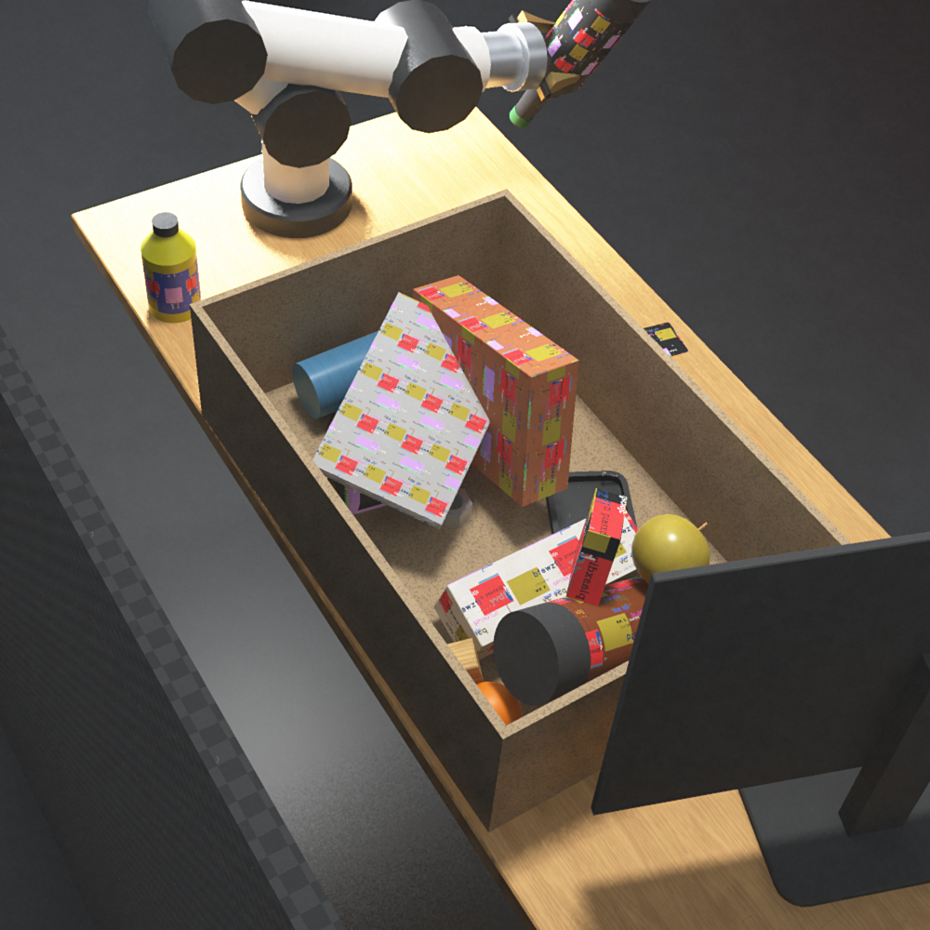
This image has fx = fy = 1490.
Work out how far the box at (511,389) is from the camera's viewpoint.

1.49 m.

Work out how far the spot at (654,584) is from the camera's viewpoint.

1.03 m.

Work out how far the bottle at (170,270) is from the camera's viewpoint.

1.72 m.

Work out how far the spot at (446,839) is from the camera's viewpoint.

2.35 m.

